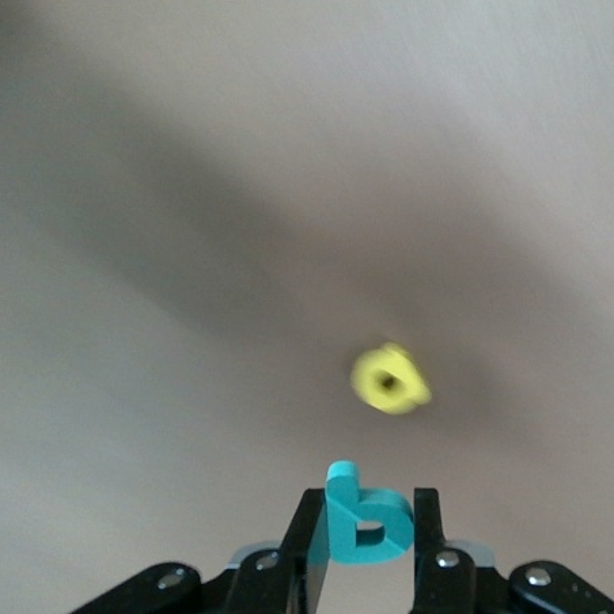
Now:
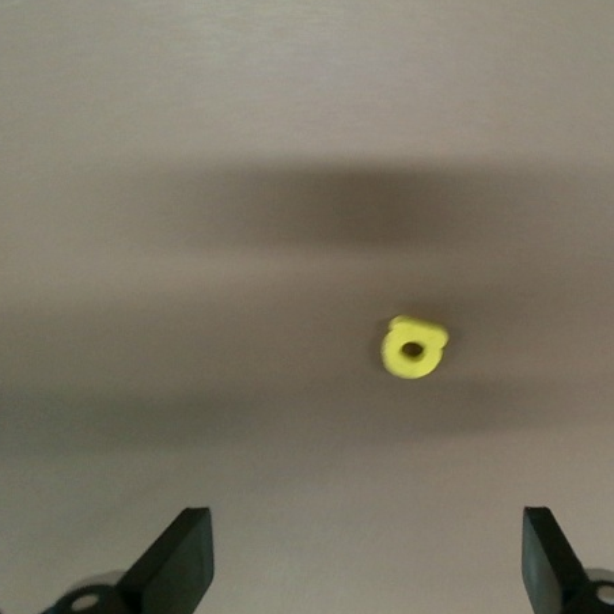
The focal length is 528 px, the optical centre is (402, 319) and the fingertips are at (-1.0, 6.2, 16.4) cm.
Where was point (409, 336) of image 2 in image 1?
[395, 369]
